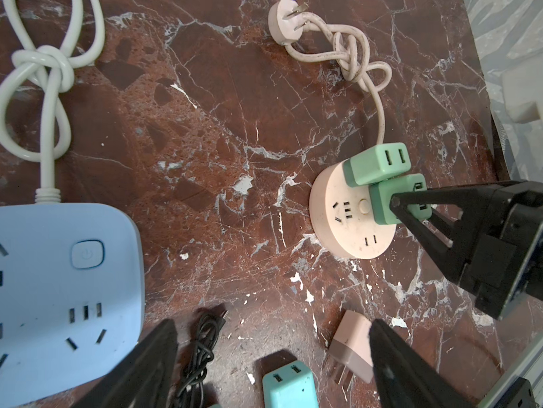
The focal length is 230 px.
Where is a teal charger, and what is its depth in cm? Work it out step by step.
Pixel: (288, 384)
Edges: (263, 389), (314, 383)
Size in pixels = √((314 − 263)² + (389 − 383)²) = 51 px
Actual size ≈ 4.2 cm
Distance from the camera = focal length × actual size ÷ size in pixels = 230 × 4.2 ÷ 51 = 18.9 cm
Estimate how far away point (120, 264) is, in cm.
14.4
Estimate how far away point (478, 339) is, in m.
0.340
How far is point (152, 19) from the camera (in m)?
0.203
